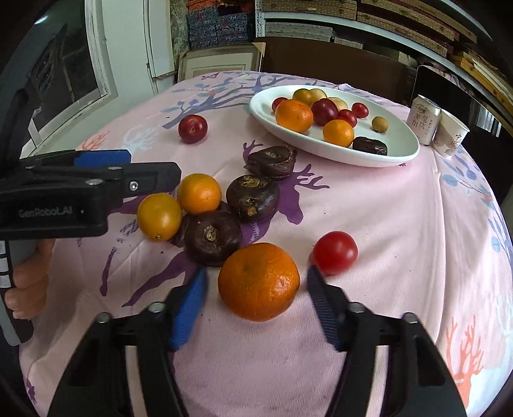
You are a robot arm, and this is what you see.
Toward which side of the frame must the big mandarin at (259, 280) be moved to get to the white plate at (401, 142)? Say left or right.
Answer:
right
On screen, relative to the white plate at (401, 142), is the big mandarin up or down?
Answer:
down
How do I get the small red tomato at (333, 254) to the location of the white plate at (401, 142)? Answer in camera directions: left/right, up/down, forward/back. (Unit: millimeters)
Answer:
right: 165 mm / up: 135 mm / forward: 102 mm
